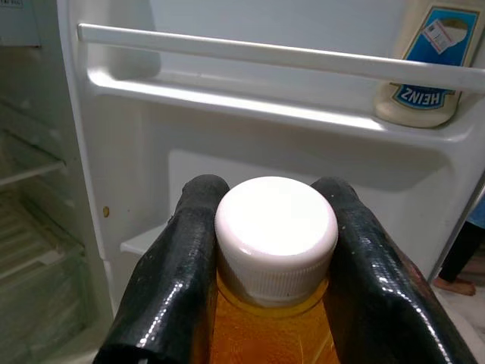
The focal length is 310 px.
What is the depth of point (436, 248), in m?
0.241
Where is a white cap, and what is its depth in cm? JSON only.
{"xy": [276, 225], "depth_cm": 6.6}
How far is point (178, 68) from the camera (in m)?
0.323
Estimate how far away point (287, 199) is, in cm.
7.2
